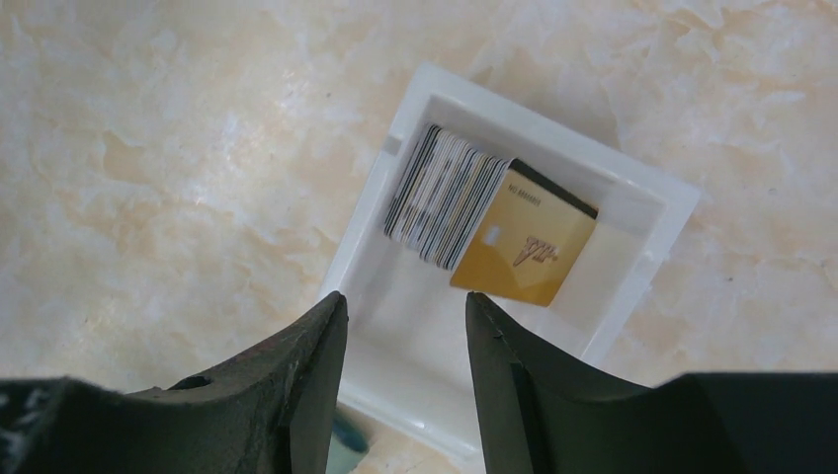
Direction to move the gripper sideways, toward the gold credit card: right.
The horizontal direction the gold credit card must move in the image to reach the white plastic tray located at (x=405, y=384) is left.
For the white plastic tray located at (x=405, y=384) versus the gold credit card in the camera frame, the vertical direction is down.
